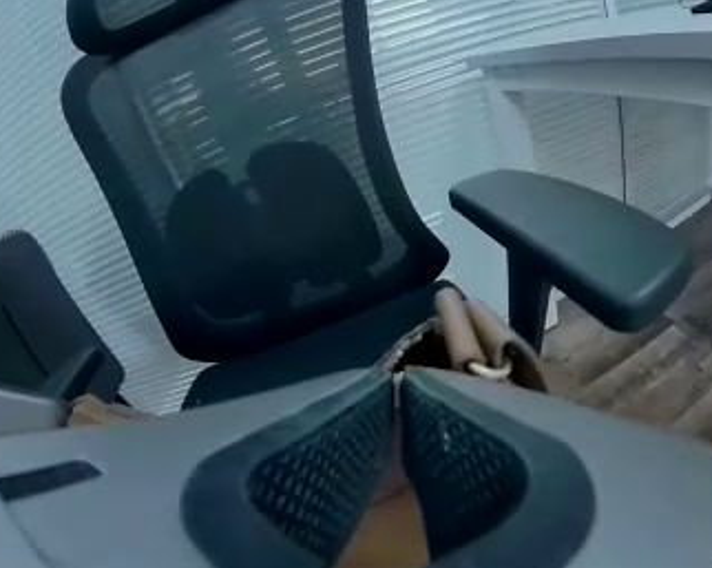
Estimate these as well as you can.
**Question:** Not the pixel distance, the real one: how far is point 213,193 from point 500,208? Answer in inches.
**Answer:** 15.8 in

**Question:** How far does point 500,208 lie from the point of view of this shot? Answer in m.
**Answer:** 0.266 m, roughly.

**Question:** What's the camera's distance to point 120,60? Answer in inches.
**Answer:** Looks like 16.1 in.

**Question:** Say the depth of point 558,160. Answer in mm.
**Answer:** I'd say 687 mm.

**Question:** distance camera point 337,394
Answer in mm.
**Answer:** 96 mm or so.

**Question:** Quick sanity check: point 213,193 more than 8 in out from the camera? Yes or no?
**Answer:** Yes

